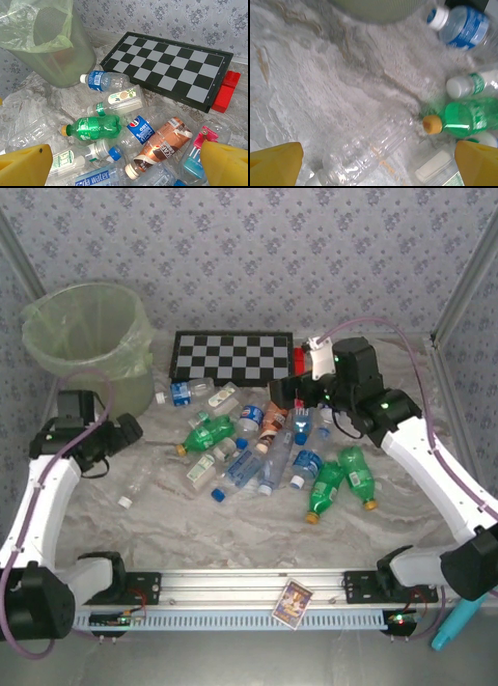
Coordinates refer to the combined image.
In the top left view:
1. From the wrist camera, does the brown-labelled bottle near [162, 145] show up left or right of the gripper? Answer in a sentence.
The brown-labelled bottle near [162, 145] is positioned to the gripper's right.
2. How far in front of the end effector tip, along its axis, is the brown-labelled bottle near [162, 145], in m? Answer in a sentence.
The forward distance from the fingertips along the approach axis to the brown-labelled bottle near [162, 145] is 0.166m.
